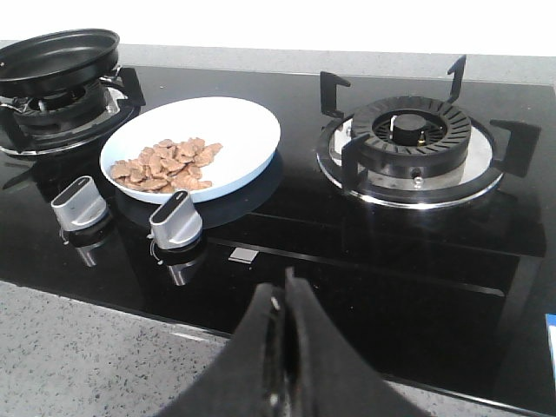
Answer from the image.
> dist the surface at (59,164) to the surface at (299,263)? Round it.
31 centimetres
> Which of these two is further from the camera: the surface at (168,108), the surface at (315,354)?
the surface at (168,108)
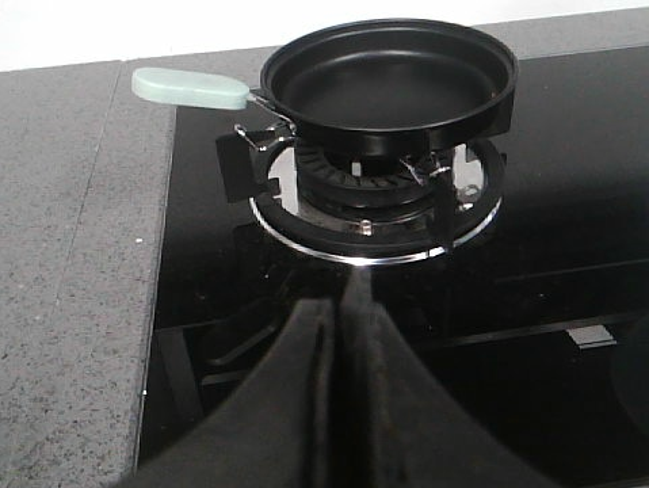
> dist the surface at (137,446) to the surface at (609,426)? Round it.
22 centimetres
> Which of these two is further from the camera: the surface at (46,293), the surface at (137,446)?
the surface at (46,293)
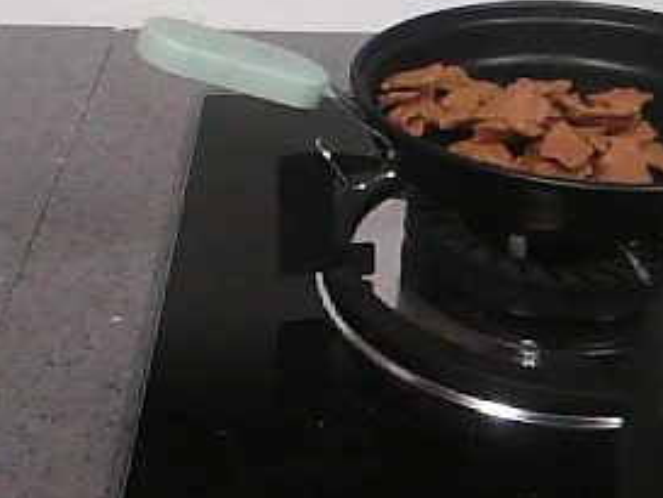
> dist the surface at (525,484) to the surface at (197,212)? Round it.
20 centimetres
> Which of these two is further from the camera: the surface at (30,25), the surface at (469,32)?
the surface at (30,25)
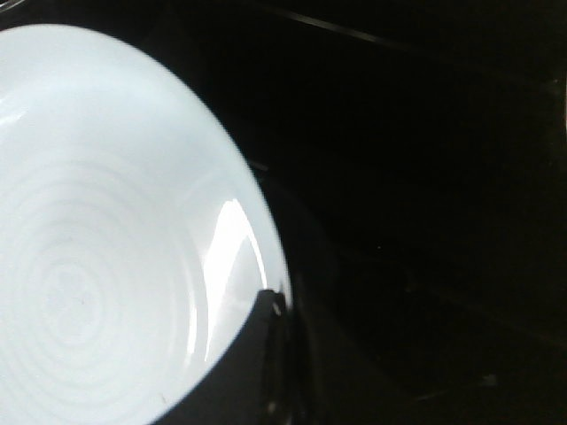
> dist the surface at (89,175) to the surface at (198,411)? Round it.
10 centimetres
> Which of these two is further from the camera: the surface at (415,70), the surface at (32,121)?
the surface at (415,70)
